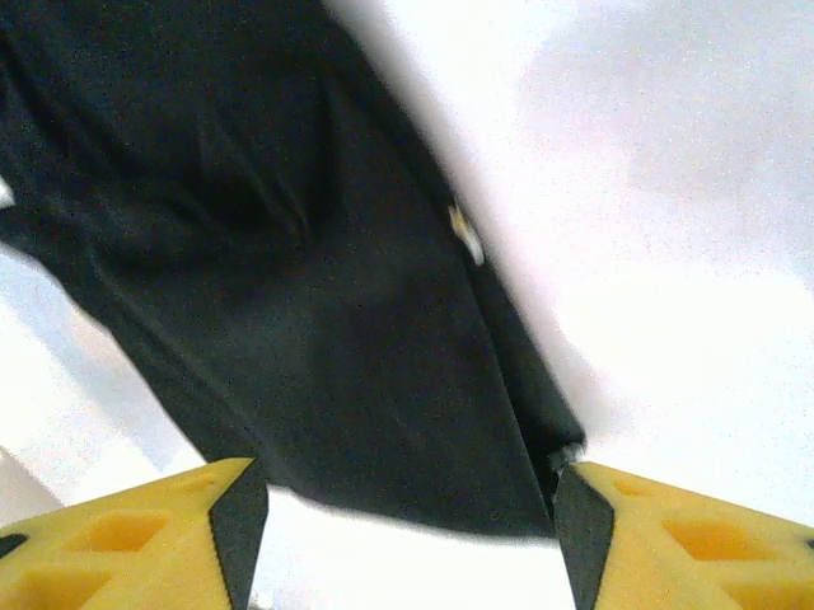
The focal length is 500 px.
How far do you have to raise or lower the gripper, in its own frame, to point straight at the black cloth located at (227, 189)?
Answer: up: 3.0 cm
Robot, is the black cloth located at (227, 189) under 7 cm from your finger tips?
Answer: no
